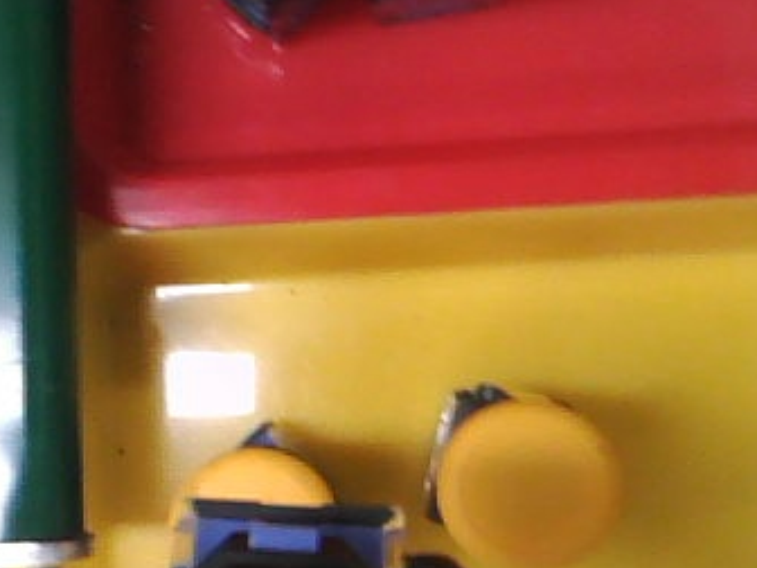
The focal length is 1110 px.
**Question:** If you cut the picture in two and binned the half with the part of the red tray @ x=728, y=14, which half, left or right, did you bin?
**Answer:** right

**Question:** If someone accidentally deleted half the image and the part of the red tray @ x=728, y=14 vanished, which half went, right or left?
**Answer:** right

